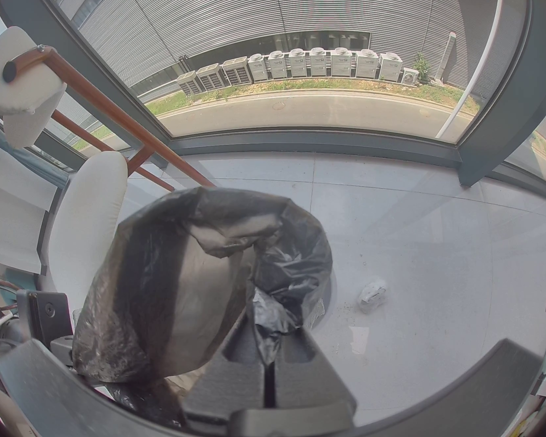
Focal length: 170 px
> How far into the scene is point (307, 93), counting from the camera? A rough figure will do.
50 centimeters
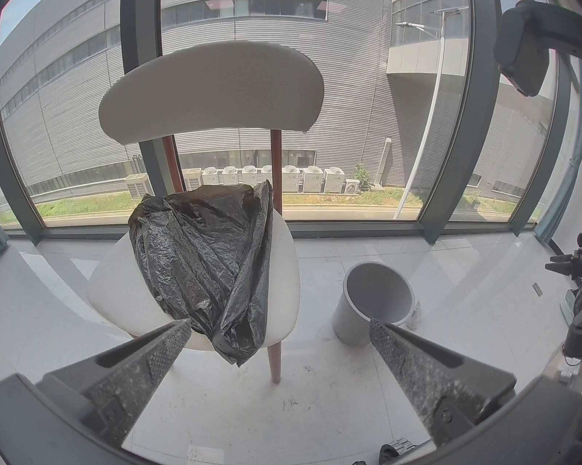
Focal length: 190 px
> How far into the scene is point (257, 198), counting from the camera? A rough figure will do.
39 centimeters
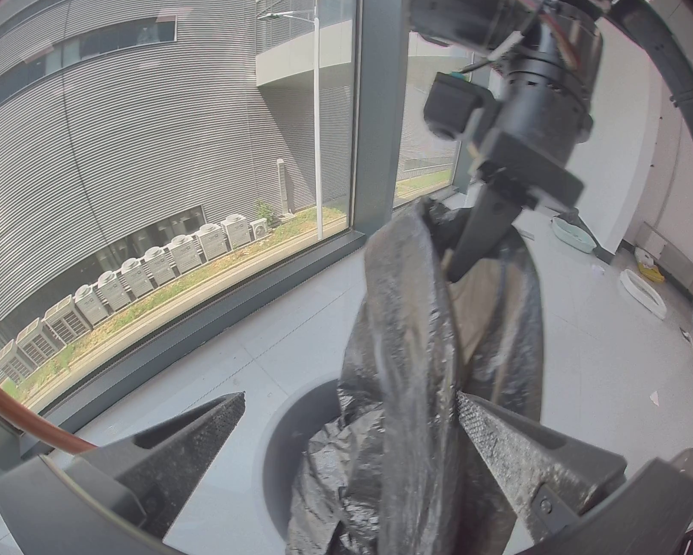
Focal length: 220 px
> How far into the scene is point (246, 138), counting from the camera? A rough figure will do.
49 centimeters
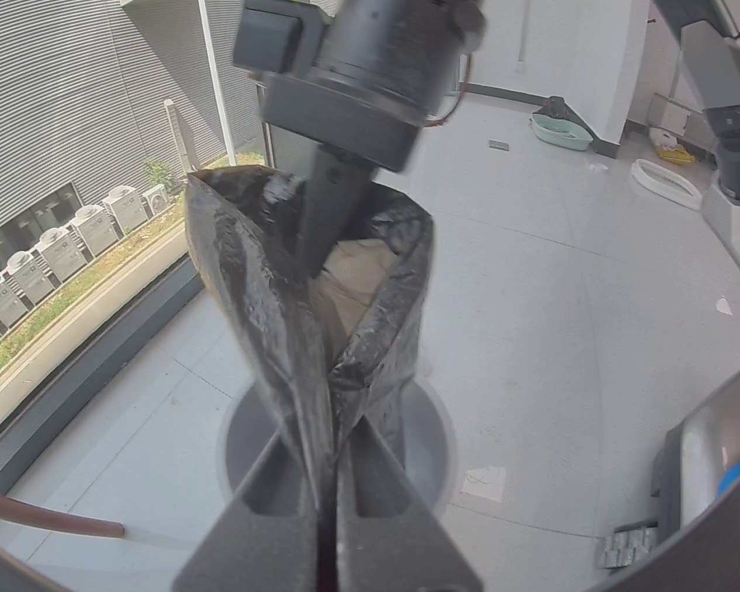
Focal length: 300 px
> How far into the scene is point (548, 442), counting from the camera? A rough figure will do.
51 centimeters
